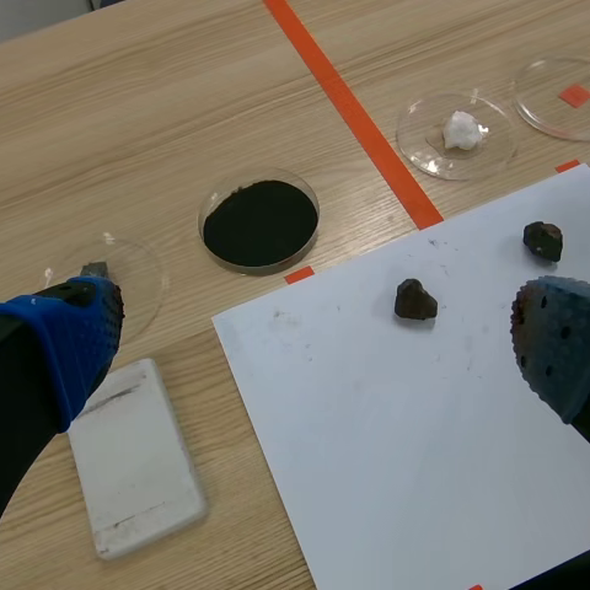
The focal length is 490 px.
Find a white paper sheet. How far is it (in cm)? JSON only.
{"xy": [433, 419], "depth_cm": 28.4}
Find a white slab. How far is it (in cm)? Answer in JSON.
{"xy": [132, 461], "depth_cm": 27.7}
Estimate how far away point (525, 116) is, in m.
0.384
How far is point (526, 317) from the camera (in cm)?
10.3
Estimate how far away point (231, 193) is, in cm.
37.4
